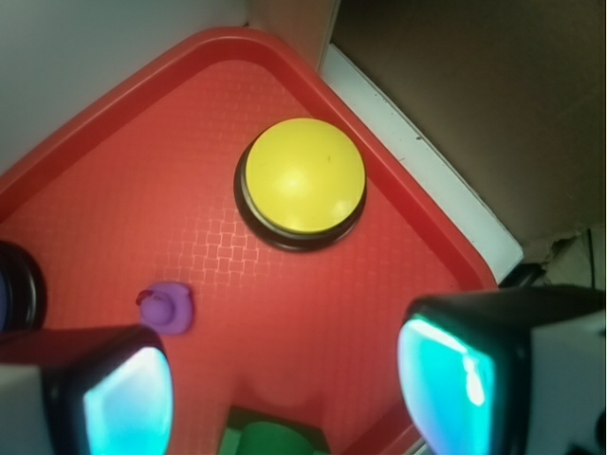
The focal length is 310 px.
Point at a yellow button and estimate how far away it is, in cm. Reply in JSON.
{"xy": [304, 171], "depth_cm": 17.6}
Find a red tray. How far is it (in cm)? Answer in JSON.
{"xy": [120, 206], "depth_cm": 20.5}
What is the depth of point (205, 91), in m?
0.222
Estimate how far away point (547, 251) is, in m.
0.212
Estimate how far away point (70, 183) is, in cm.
20.5
